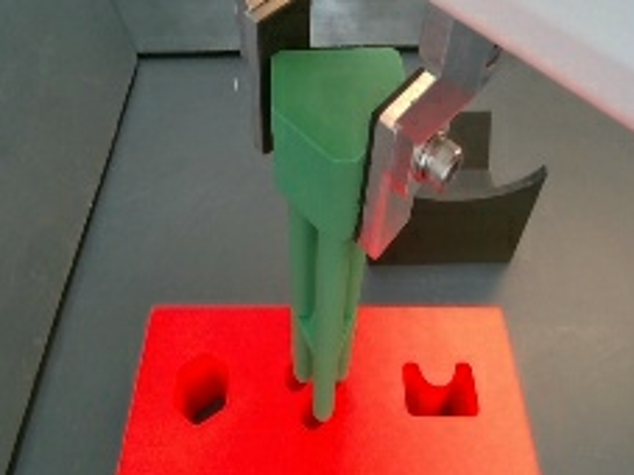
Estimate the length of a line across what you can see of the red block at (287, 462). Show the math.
Physical size ~ 22.6 cm
Edges: (121, 462), (534, 462)
Apparent size = 534 - 121 = 413 px
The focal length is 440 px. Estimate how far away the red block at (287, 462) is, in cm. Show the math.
Distance from the camera = focal length * physical size / apparent size = 440 * 22.6 / 413 = 24.1 cm
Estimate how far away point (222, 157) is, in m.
0.428
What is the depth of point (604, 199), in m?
0.388
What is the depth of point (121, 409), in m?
0.310
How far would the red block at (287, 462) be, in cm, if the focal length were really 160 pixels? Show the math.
Distance from the camera = focal length * physical size / apparent size = 160 * 22.6 / 413 = 8.8 cm
